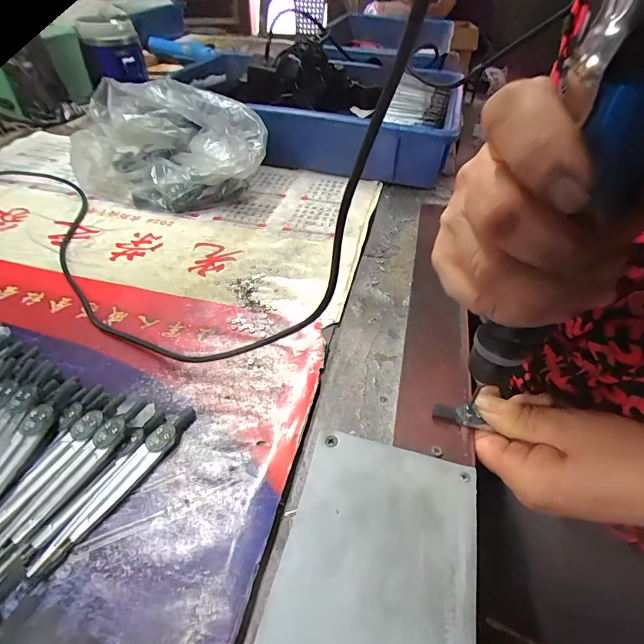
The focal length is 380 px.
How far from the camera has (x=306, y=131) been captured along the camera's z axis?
0.511 metres

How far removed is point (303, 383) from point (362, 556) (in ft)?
0.375

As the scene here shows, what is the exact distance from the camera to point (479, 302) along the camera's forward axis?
16.7 centimetres

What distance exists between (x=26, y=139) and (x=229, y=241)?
1.317 ft

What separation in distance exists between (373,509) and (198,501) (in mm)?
99

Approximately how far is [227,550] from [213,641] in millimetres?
36

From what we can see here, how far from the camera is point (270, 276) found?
0.359 meters

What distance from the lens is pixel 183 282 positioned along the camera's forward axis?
0.352m

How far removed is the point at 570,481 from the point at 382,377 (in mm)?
126

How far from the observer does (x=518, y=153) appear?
0.125 metres

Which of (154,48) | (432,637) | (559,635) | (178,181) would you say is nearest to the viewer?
(432,637)

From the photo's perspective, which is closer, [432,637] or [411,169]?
[432,637]

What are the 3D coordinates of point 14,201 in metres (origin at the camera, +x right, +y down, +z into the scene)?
(-0.348, -0.137, 0.434)

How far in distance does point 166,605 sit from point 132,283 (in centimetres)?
25.7

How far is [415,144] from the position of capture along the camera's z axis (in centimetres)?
46.1

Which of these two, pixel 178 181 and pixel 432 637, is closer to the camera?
pixel 432 637

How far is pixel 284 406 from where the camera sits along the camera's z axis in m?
0.261

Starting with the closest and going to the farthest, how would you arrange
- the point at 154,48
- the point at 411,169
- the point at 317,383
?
the point at 317,383 → the point at 411,169 → the point at 154,48

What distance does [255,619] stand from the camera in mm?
183

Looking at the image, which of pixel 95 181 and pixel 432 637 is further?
pixel 95 181

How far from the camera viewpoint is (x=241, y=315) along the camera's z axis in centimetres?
32.4

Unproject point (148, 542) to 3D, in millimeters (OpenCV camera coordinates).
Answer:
(-92, 117, 203)

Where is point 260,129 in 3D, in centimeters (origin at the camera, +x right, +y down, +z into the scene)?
(-6.9, -21.6, 43.0)
